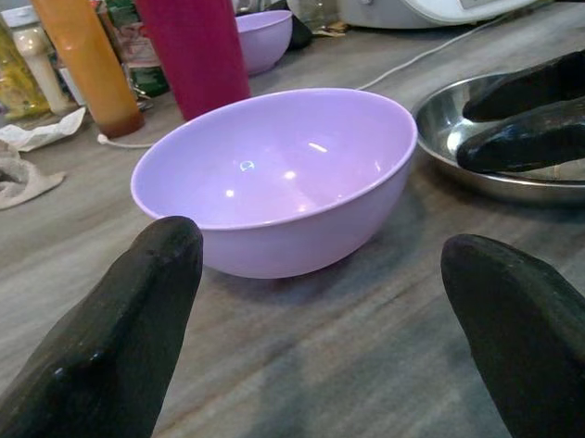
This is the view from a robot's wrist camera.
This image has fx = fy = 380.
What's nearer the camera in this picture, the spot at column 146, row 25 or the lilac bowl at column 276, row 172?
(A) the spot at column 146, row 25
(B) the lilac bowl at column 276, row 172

(B)

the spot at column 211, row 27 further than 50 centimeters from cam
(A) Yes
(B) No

(B)

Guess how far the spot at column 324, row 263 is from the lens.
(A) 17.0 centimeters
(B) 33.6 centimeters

(A)

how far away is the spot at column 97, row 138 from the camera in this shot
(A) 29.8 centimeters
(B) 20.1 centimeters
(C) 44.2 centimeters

(C)

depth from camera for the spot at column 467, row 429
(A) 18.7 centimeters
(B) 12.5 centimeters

(B)

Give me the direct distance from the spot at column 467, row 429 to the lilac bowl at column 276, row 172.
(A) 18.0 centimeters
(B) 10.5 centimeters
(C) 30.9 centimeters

(A)

